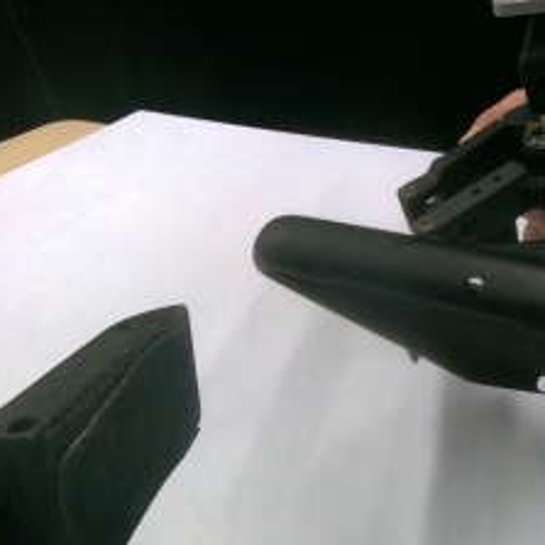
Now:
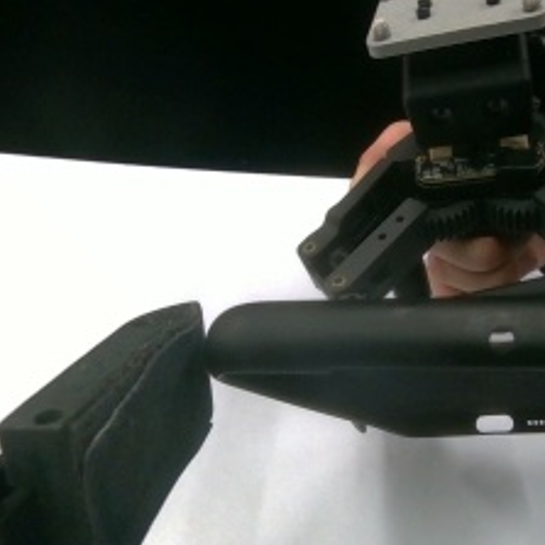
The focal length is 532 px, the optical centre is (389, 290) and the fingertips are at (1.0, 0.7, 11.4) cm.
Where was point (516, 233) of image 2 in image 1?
out of view
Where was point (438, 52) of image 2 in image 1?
out of view
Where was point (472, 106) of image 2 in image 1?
out of view
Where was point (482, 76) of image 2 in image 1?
out of view
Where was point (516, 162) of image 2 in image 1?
out of view
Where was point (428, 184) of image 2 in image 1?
[533, 150]
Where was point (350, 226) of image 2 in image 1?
[452, 179]
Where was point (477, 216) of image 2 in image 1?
out of view
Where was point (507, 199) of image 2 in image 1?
out of view
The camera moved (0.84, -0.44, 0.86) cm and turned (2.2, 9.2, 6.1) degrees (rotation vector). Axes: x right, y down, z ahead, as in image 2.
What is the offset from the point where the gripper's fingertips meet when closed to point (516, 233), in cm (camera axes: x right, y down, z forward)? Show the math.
In image 1: out of view, so can't triangulate
Depth by eye ≈ 19.7 cm
Right of the camera = (x − centre x) × depth ÷ focal length = (516 − 389) × 19.7 ÷ 532 = 4.7 cm
Down from the camera = (y − centre y) × depth ÷ focal length = (233 − 290) × 19.7 ÷ 532 = -2.1 cm
Offset = (right, down, depth) − fingertips = (4.7, -2.1, 19.7) − (1.0, 0.7, 11.4) = (3.7, -2.8, 8.3) cm
Between the fingers? no
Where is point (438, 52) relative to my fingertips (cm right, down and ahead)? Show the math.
In image 1: out of view, so can't triangulate
Depth by eye ≈ 16.9 cm
Right of the camera = (x − centre x) × depth ÷ focal length = (438 − 389) × 16.9 ÷ 532 = 1.6 cm
Down from the camera = (y − centre y) × depth ÷ focal length = (52 − 290) × 16.9 ÷ 532 = -7.6 cm
Offset = (right, down, depth) − fingertips = (1.6, -7.6, 16.9) − (1.0, 0.7, 11.4) = (0.6, -8.3, 5.5) cm
Between the fingers? no
